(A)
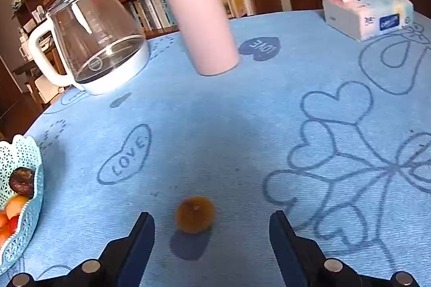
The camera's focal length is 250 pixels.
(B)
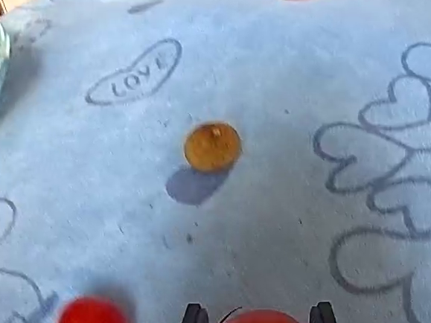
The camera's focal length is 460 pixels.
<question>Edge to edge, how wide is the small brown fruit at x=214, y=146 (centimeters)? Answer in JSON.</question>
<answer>{"answer_cm": 2.9}</answer>
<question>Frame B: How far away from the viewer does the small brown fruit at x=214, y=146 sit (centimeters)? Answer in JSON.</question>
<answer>{"answer_cm": 22.0}</answer>
